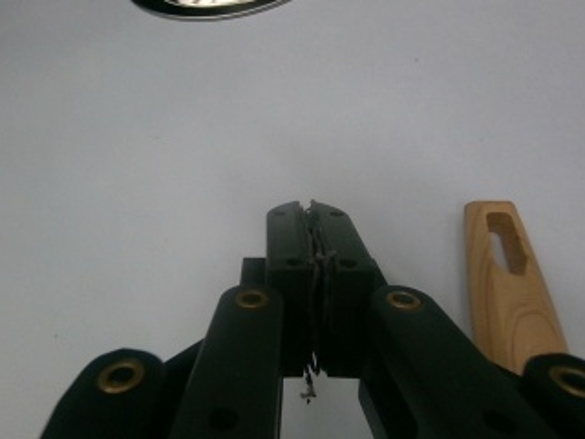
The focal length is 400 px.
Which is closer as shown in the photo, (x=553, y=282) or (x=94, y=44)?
(x=553, y=282)

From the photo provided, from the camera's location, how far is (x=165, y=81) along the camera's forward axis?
0.649 ft

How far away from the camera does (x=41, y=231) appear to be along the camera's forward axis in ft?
0.519

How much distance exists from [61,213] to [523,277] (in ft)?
0.564

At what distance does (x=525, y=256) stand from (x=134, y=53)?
20.6 cm

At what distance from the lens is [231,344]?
6.0cm

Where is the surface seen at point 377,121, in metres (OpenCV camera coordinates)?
(0.036, -0.042, 0.172)

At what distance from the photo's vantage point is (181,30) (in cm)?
21.9

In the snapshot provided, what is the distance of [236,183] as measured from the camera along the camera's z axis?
16.2 centimetres

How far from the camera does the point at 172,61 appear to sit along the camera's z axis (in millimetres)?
205

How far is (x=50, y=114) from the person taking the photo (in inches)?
7.62

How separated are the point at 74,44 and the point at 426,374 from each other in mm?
252

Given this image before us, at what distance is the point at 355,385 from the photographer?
4.79 inches

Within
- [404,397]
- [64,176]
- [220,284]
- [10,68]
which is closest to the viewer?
[404,397]

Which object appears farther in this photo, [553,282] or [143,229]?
[143,229]

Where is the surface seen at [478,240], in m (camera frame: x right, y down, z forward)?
(0.058, 0.007, 0.129)

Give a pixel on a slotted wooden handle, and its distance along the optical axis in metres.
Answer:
(509, 282), 0.119 metres
